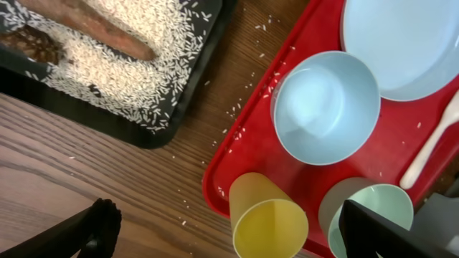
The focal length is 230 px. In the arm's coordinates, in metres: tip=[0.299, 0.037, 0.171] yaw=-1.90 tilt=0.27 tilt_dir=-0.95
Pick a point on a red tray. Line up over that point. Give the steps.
Red tray: at (252, 153)
Spot straight below the gripper: (204, 121)
Error right in the picture ≈ 0.059 m
Error up in the picture ≈ -0.041 m
Picture right, in the arm's axes = (cos(yaw), sin(yaw)) = (cos(-1.90), sin(-1.90)) = (-0.323, -0.946)
Picture up, in the arm's axes = (-sin(yaw), cos(yaw)) = (0.946, -0.323)
Move = error right × picture right + error up × picture up = 0.059 × (-0.323, -0.946) + (-0.041) × (0.946, -0.323) = (-0.058, -0.043) m
New position = tip + move = (0.299, 0.037) + (-0.058, -0.043) = (0.241, -0.006) m
Distance to move = √((-0.058)² + (-0.043)²) = 0.072 m
Lined up before moving (within 0.02 m)? 0.072 ≥ 0.02, so no
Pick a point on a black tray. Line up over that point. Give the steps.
Black tray: at (23, 88)
Spot straight below the gripper: (204, 121)
Error right in the picture ≈ -0.172 m
Error up in the picture ≈ 0.039 m
Picture right, in the arm's axes = (cos(yaw), sin(yaw)) = (cos(-1.90), sin(-1.90)) = (-0.323, -0.946)
Picture up, in the arm's axes = (-sin(yaw), cos(yaw)) = (0.946, -0.323)
Move = error right × picture right + error up × picture up = -0.172 × (-0.323, -0.946) + 0.039 × (0.946, -0.323) = (0.092, 0.150) m
New position = tip + move = (0.299, 0.037) + (0.092, 0.150) = (0.391, 0.187) m
Distance to move = √(0.092² + 0.150²) = 0.176 m
Lined up before moving (within 0.02 m)? 0.176 ≥ 0.02, so no
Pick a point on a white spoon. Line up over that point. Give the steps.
White spoon: at (417, 168)
Spot straight below the gripper: (204, 121)
Error right in the picture ≈ 0.303 m
Error up in the picture ≈ -0.072 m
Picture right, in the arm's axes = (cos(yaw), sin(yaw)) = (cos(-1.90), sin(-1.90)) = (-0.323, -0.946)
Picture up, in the arm's axes = (-sin(yaw), cos(yaw)) = (0.946, -0.323)
Move = error right × picture right + error up × picture up = 0.303 × (-0.323, -0.946) + (-0.072) × (0.946, -0.323) = (-0.166, -0.263) m
New position = tip + move = (0.299, 0.037) + (-0.166, -0.263) = (0.133, -0.226) m
Distance to move = √((-0.166)² + (-0.263)²) = 0.311 m
Lined up before moving (within 0.02 m)? 0.311 ≥ 0.02, so no
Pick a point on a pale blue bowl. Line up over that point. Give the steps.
Pale blue bowl: at (325, 104)
Spot straight below the gripper: (204, 121)
Error right in the picture ≈ 0.149 m
Error up in the picture ≈ 0.020 m
Picture right, in the arm's axes = (cos(yaw), sin(yaw)) = (cos(-1.90), sin(-1.90)) = (-0.323, -0.946)
Picture up, in the arm's axes = (-sin(yaw), cos(yaw)) = (0.946, -0.323)
Move = error right × picture right + error up × picture up = 0.149 × (-0.323, -0.946) + 0.020 × (0.946, -0.323) = (-0.029, -0.147) m
New position = tip + move = (0.299, 0.037) + (-0.029, -0.147) = (0.270, -0.110) m
Distance to move = √((-0.029)² + (-0.147)²) = 0.150 m
Lined up before moving (within 0.02 m)? 0.150 ≥ 0.02, so no
